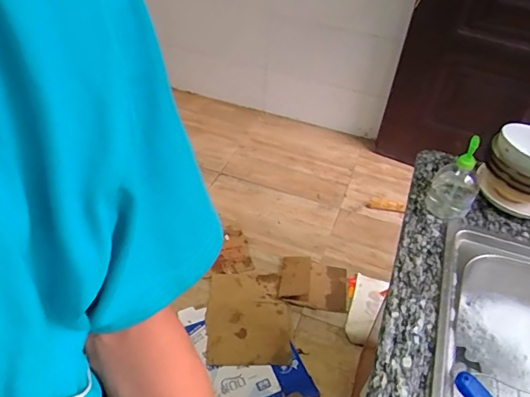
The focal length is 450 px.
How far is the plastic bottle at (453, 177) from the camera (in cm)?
88.2
